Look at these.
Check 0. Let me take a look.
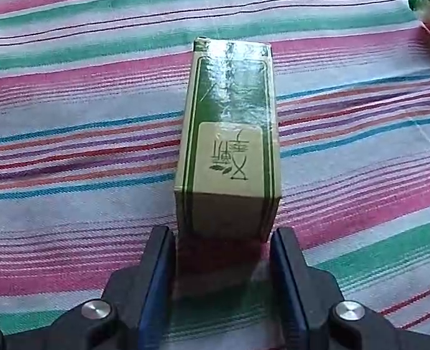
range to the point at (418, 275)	11.8 centimeters
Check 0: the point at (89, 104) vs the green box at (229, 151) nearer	The green box at (229, 151)
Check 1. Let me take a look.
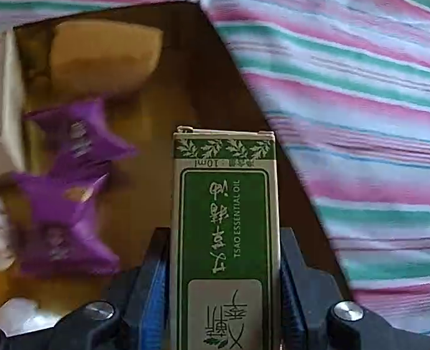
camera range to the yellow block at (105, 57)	22.5 centimeters
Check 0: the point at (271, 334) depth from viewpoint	10.9 centimeters
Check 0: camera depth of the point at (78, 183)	13.8 centimeters
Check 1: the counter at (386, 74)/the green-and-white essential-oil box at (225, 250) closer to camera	The green-and-white essential-oil box
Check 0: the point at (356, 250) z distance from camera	12.5 centimeters
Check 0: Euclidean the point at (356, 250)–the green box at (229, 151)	5.9 centimeters
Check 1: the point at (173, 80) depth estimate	29.5 centimeters
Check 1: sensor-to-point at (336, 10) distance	39.1 centimeters
